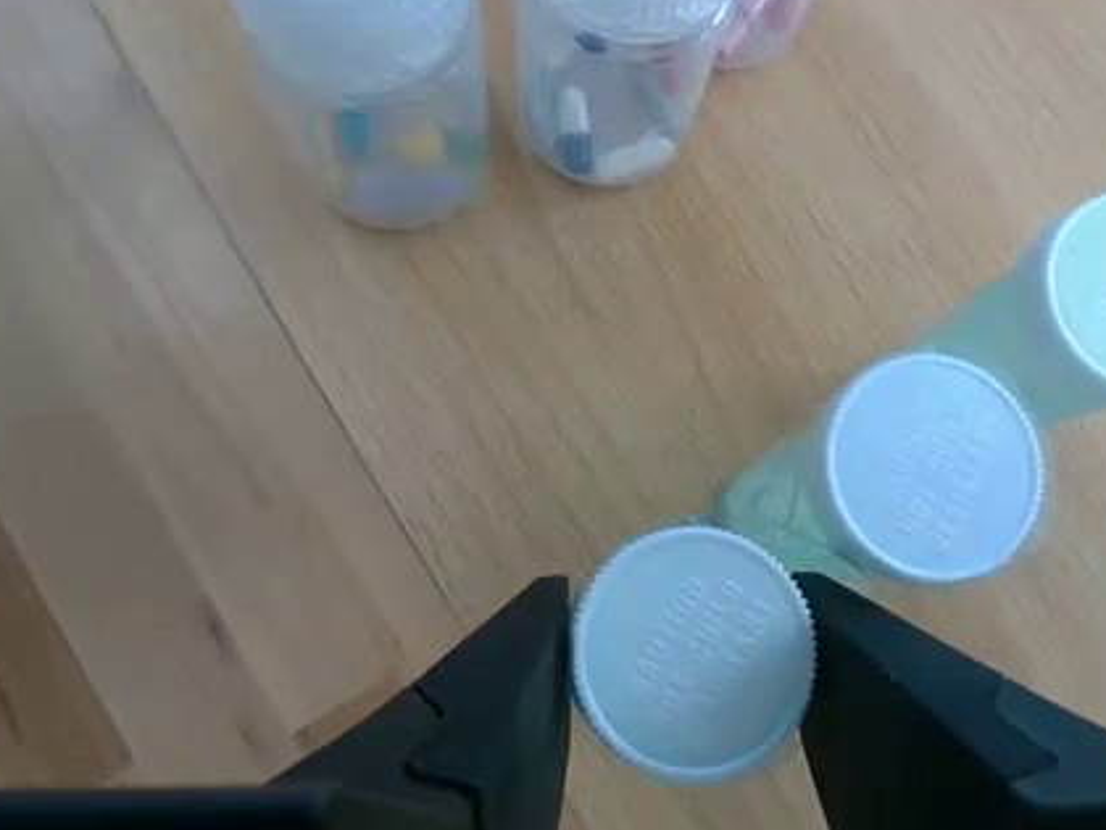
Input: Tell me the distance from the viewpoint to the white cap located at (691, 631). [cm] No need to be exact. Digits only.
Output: 9
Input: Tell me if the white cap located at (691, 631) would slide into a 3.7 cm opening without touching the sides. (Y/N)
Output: Y
